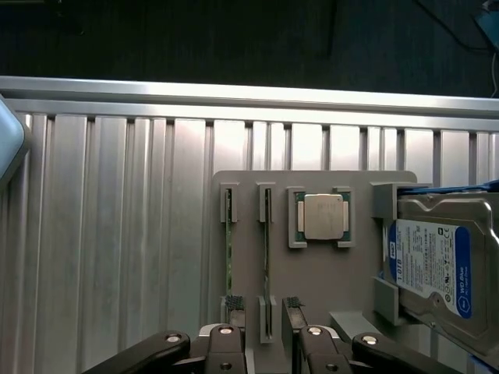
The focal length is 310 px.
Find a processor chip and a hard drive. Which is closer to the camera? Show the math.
Processor chip: pixel (323, 209), depth ≈ 29.2 cm
Hard drive: pixel (442, 243), depth ≈ 21.5 cm
Compare the depths: 21.5 < 29.2
Closer to the camera: hard drive
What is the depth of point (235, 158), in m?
0.312
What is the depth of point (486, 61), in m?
1.242
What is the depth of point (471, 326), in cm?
19.0
